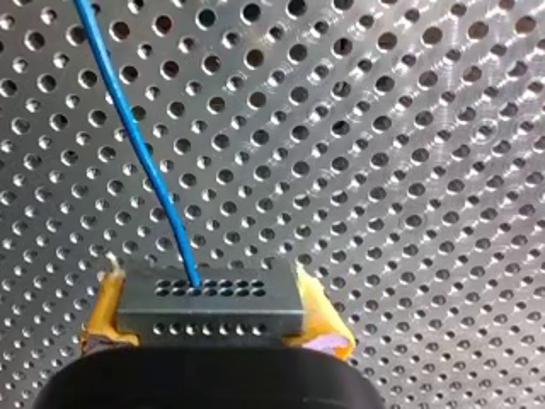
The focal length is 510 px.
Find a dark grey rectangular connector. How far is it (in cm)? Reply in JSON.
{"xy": [242, 311], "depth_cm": 11.1}
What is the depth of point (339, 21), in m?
0.231
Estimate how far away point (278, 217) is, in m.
0.288
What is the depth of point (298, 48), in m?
0.240
